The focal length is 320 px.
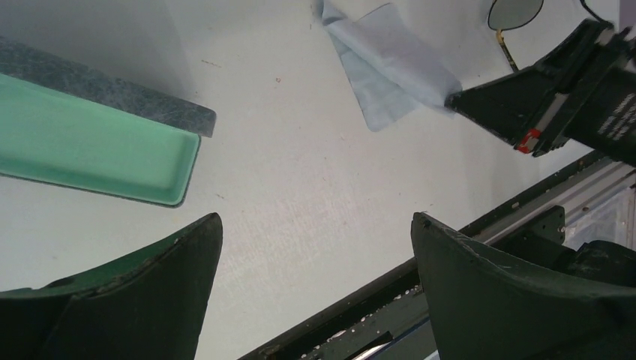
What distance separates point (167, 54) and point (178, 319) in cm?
21.8

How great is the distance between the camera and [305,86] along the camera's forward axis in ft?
0.981

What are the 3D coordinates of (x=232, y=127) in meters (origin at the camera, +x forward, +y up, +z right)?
(0.280, 0.047, -0.076)

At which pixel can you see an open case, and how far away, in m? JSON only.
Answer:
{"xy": [98, 150], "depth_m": 0.243}

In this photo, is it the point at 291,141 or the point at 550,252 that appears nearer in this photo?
the point at 291,141

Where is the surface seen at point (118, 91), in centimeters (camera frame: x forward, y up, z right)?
(17.2, 4.8, -10.8)

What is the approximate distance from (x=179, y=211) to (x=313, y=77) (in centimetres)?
17.0

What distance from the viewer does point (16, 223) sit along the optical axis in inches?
9.20

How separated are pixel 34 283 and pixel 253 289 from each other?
0.175 metres

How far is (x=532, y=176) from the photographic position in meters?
0.465

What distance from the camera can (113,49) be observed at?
23.4 centimetres

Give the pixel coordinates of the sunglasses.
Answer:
(516, 12)

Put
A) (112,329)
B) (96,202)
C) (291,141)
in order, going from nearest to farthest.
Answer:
(112,329)
(96,202)
(291,141)

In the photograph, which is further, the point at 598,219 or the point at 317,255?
the point at 598,219

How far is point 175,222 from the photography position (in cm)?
27.8

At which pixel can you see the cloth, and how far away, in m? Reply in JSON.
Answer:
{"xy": [386, 64], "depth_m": 0.327}

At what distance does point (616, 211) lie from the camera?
0.574 metres

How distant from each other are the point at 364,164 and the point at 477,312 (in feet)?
0.860

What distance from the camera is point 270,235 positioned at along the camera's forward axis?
12.49 inches

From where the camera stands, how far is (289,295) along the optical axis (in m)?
0.341
